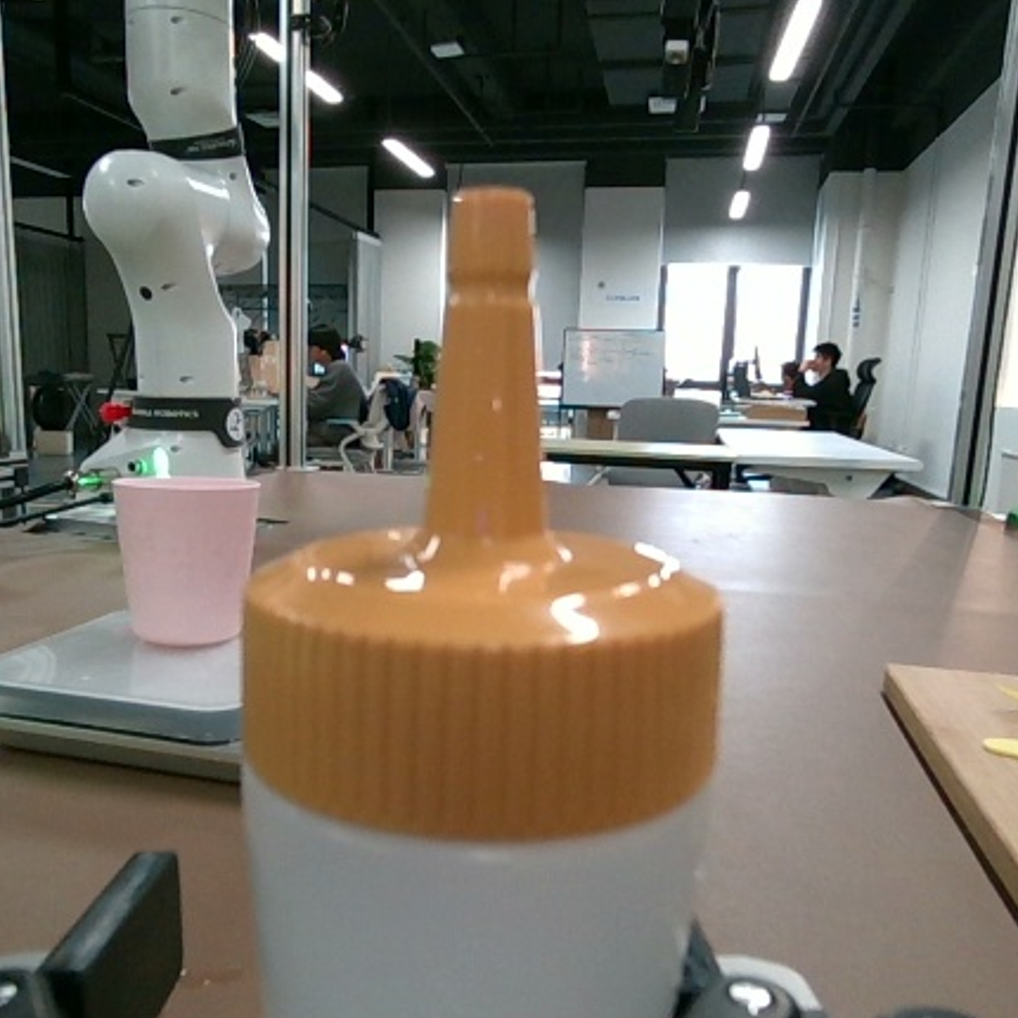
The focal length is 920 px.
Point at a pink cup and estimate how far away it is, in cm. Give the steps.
Pixel: (183, 526)
Edges: (185, 479), (185, 645)
Size in the image = 645 − 479 = 166 px
Actual size ≈ 8.6 cm
Distance from the camera = focal length × actual size / size in the image = 920 × 8.6 / 166 = 47.7 cm
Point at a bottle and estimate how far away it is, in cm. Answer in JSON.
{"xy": [481, 690], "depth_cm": 8.2}
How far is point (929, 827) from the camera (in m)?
0.388
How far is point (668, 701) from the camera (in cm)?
8.8
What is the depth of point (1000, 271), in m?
1.534
